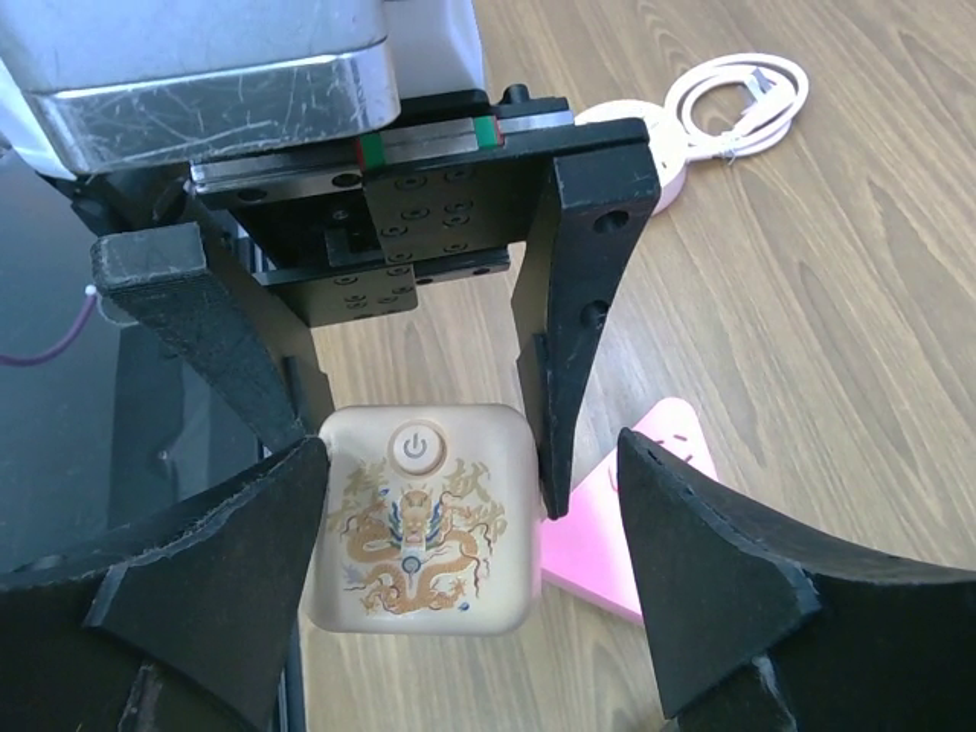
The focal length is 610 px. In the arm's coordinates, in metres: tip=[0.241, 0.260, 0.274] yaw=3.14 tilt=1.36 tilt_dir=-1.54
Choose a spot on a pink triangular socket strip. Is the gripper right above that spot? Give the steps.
Pink triangular socket strip: at (584, 545)
Going straight down, the gripper lands at: (473, 454)
Error right in the picture ≈ 0.019 m
Error up in the picture ≈ 0.017 m (as if seen from straight overhead; perspective puts the point's pixel below the landing spot)
Picture right, in the arm's axes = (cos(yaw), sin(yaw)) = (cos(3.14), sin(3.14)) = (-1.000, 0.002)
Picture up, in the arm's axes = (-sin(yaw), cos(yaw)) = (-0.002, -1.000)
Move = error right · picture right + error up · picture up = 0.019 · (-1.000, 0.002) + 0.017 · (-0.002, -1.000) = (-0.019, -0.017) m
Target = tip + move = (0.241, 0.260) + (-0.019, -0.017) = (0.222, 0.243) m
Length of the move = √((-0.019)² + (-0.017)²) = 0.025 m
Lined up (within 0.02 m)? 0.025 ≥ 0.02, so no
